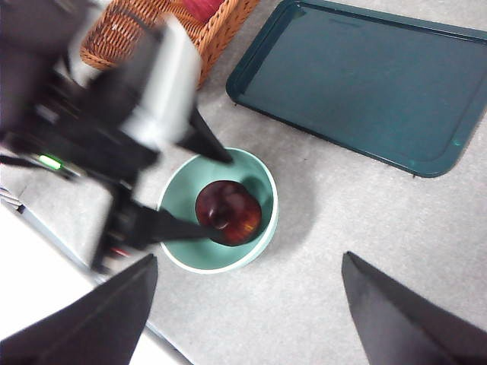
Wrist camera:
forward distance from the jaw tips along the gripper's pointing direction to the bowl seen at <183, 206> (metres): 0.219
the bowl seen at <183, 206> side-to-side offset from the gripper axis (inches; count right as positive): -2.7
